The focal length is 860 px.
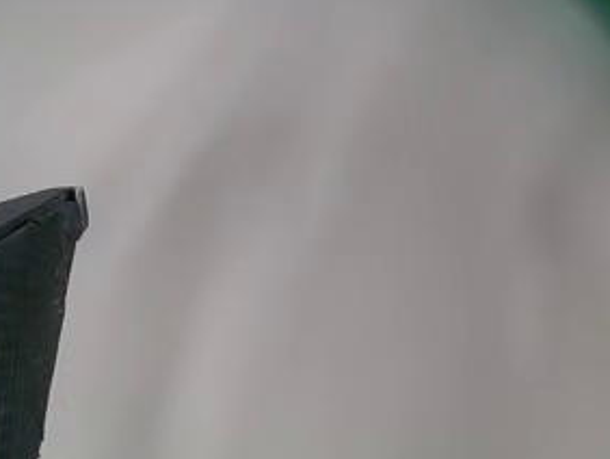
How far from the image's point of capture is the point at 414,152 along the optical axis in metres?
0.202

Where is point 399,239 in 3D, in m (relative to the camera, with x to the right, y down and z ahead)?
(0.020, 0.002, 0.186)

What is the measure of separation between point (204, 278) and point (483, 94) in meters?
0.087

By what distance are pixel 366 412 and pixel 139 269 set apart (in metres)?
0.056

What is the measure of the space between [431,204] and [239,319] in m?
0.051

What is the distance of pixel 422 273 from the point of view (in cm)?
18.0

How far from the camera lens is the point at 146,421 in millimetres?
160

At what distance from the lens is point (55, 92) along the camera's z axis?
213 mm

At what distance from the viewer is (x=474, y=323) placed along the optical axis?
0.173 m

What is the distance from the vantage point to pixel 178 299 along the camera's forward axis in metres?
0.175

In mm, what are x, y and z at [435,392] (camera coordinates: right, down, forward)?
(25, 31, 163)

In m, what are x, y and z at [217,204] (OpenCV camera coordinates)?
(-0.019, -0.006, 0.191)

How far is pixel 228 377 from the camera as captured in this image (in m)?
0.165

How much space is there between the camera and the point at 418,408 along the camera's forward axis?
161 millimetres

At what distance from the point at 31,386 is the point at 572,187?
0.143 metres

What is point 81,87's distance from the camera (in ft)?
0.702

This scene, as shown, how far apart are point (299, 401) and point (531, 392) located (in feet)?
0.144

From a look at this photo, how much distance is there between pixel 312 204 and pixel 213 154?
27mm
